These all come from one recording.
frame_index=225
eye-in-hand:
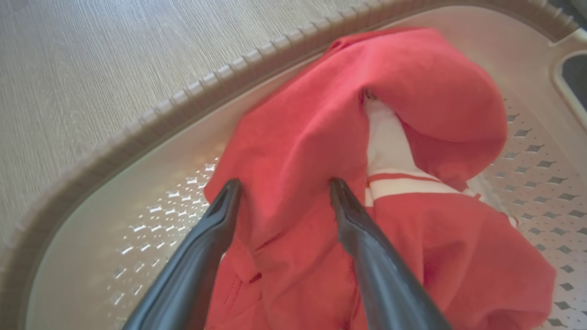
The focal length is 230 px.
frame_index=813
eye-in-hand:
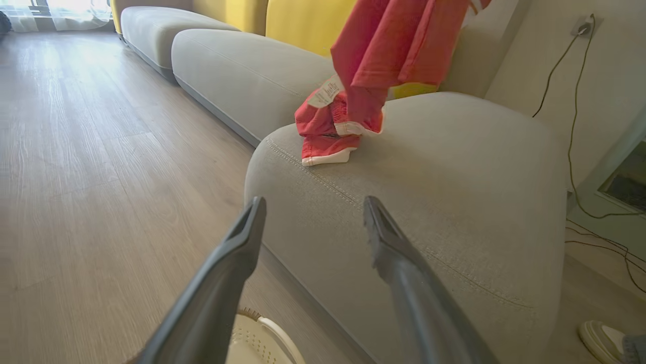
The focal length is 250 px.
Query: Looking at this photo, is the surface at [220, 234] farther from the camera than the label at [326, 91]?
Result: Yes
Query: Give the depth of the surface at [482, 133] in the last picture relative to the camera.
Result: Approximately 62.1 centimetres
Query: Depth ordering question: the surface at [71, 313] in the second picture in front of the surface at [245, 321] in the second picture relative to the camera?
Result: No
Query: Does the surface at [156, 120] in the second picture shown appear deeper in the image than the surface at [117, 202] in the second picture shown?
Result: Yes
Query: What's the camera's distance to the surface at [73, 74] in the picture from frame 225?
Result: Approximately 27.2 centimetres
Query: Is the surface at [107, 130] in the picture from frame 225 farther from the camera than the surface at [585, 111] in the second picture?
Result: No
